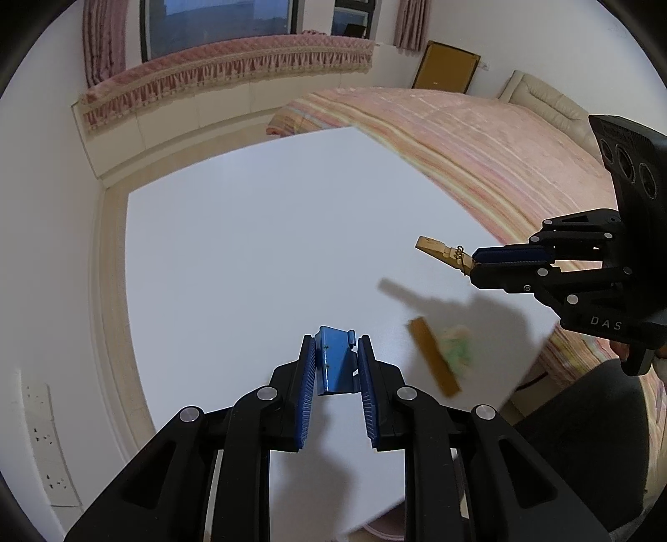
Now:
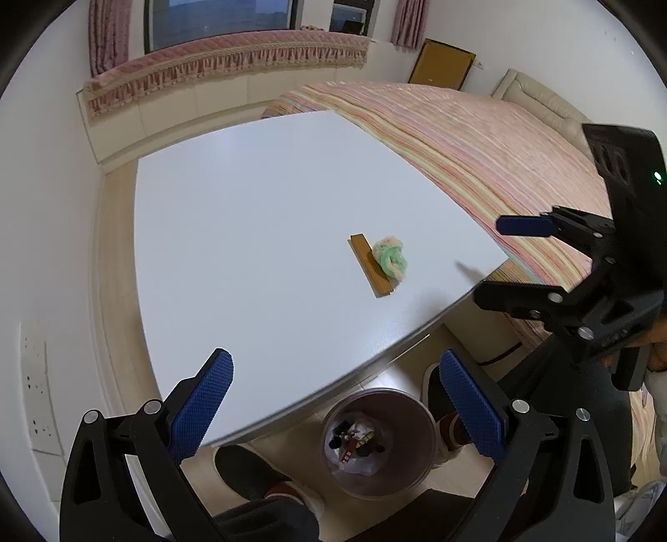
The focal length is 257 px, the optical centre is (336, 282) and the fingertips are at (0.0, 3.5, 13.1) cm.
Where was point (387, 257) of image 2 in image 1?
[456, 354]
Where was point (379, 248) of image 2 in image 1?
[448, 343]
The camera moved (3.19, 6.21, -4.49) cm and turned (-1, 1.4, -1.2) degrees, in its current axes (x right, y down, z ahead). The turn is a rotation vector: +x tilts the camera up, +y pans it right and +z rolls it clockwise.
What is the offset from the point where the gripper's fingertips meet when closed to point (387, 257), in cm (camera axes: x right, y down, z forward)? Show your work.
Same point in image 1: (456, 354)
Lens distortion: noticeable, but triangulation still works here
Corrected for the turn = (456, 354) rotated by (1, -1.4, 1.2) degrees = (446, 351)
Disparity in y = 351 − 257 = 94 px
Pixels from centre = 351 − 282 = 69 px
Depth = (focal length × move down − pixels from centre × move ahead) ÷ disparity = (257 × 6.21 − 69 × (-4.49)) ÷ 94 = (1595.97 − (-309.81)) ÷ 94 = 1905.78 ÷ 94 = 20.3 cm
Right of the camera = (x − centre x) × depth ÷ focal length = (387 − 336) × 20.3 ÷ 257 = 4.0 cm
Down from the camera = (y − centre y) × depth ÷ focal length = (257 − 282) × 20.3 ÷ 257 = -2.0 cm
From the fingertips = (right, down, depth) − fingertips = (4.0, -2.0, 20.3) − (0.0, 3.5, 13.1) = (4.0, -5.5, 7.2) cm
Would the fingertips close on that exact spot? no
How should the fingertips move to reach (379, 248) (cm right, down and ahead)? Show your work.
Same point in image 1: (448, 343)
Lens distortion: small
Corrected for the turn = (448, 343) rotated by (1, -1.4, 1.2) degrees = (439, 340)
Disparity in y = 340 − 248 = 92 px
Pixels from centre = 340 − 282 = 58 px
Depth = (focal length × move down − pixels from centre × move ahead) ÷ disparity = (257 × 6.21 − 58 × (-4.49)) ÷ 92 = (1595.97 − (-260.42)) ÷ 92 = 1856.39 ÷ 92 = 20.2 cm
Right of the camera = (x − centre x) × depth ÷ focal length = (379 − 336) × 20.2 ÷ 257 = 3.4 cm
Down from the camera = (y − centre y) × depth ÷ focal length = (248 − 282) × 20.2 ÷ 257 = -2.7 cm
From the fingertips = (right, down, depth) − fingertips = (3.4, -2.7, 20.2) − (0.0, 3.5, 13.1) = (3.4, -6.2, 7.1) cm
Would the fingertips close on that exact spot? no
